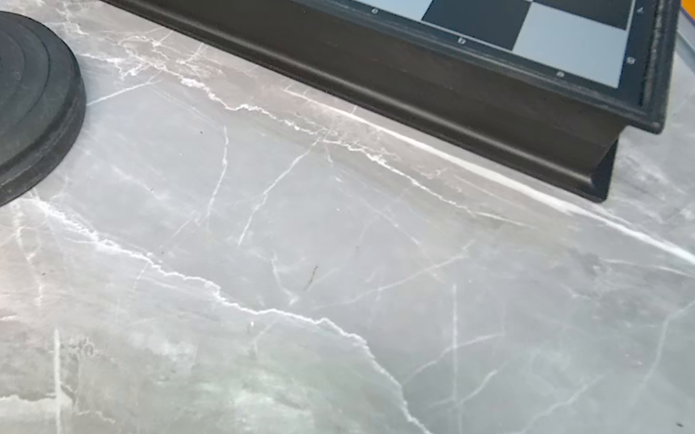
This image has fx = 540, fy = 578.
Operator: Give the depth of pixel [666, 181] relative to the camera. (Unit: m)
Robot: 0.255 m.
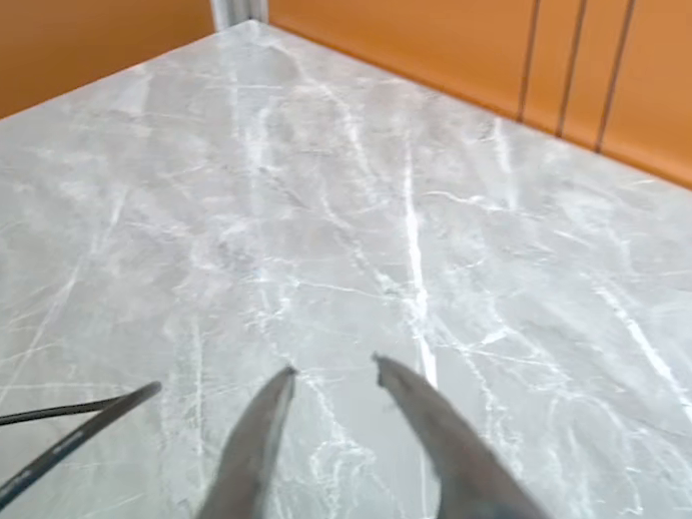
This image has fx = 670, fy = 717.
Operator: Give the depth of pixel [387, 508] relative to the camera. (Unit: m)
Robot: 0.291 m.
